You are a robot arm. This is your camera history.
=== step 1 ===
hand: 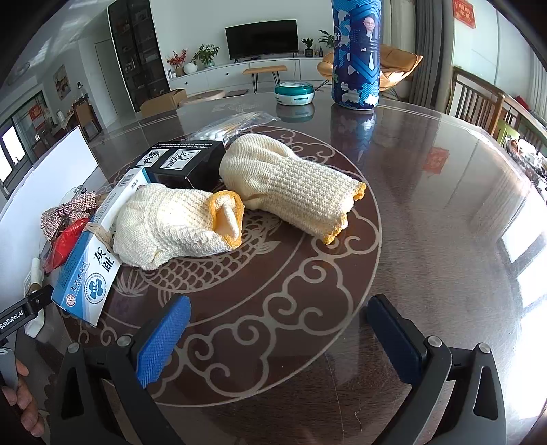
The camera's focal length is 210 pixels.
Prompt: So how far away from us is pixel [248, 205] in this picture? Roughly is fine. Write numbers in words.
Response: five inches

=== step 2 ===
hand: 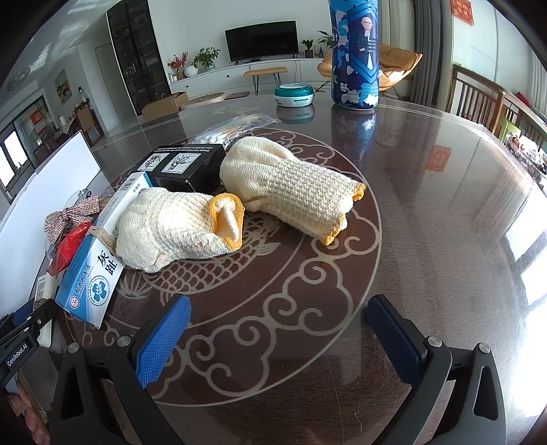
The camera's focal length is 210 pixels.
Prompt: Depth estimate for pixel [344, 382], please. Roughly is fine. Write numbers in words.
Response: three inches

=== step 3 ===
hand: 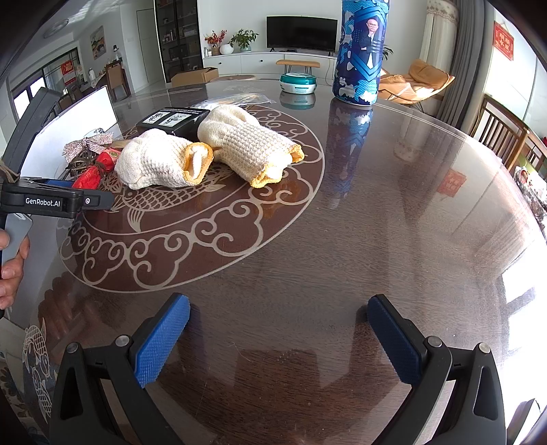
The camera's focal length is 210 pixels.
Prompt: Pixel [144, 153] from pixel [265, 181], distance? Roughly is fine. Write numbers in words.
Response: four inches

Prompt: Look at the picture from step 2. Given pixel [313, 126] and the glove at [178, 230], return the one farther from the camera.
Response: pixel [313, 126]

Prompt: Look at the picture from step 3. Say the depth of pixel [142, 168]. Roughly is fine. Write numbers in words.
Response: five inches

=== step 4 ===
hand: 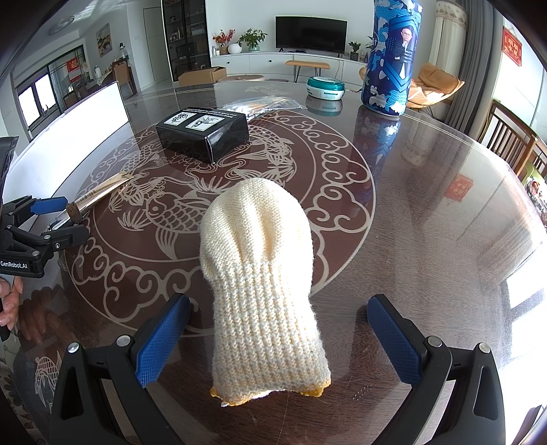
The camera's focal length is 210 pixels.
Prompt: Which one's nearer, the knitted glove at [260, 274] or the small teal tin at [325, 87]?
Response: the knitted glove

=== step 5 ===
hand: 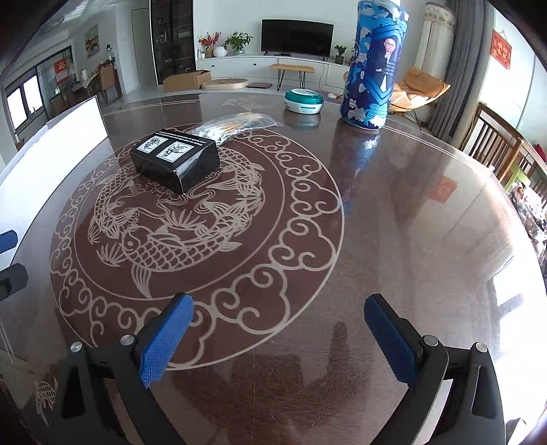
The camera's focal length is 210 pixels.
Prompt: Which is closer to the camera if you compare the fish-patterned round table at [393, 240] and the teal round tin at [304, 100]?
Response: the fish-patterned round table

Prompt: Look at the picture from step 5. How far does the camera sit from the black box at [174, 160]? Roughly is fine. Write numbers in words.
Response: seven inches

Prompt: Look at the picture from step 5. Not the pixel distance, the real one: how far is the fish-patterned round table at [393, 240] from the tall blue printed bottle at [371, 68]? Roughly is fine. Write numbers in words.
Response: ten inches

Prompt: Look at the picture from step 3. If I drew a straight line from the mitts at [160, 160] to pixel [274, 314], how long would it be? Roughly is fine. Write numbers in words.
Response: five inches

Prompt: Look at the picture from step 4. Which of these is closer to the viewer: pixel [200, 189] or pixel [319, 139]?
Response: pixel [200, 189]

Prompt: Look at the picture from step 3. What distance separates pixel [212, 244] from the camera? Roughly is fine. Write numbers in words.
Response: five inches

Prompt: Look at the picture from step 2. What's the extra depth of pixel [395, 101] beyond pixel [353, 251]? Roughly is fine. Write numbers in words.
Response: seven inches

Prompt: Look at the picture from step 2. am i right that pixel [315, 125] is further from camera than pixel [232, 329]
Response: yes

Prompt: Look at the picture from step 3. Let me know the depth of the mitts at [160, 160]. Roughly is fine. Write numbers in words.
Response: five inches

